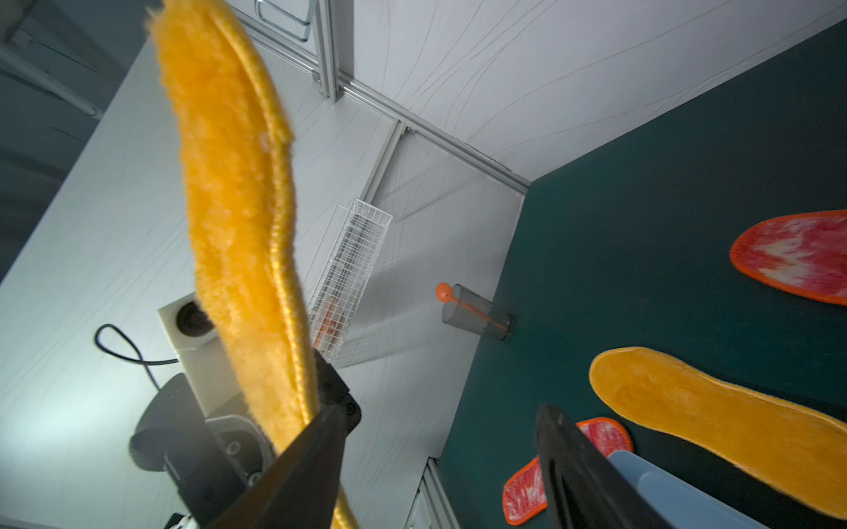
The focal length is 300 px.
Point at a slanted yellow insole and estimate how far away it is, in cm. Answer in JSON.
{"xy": [774, 437], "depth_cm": 22.9}
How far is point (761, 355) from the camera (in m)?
0.259
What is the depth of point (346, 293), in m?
0.672
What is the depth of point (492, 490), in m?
0.475
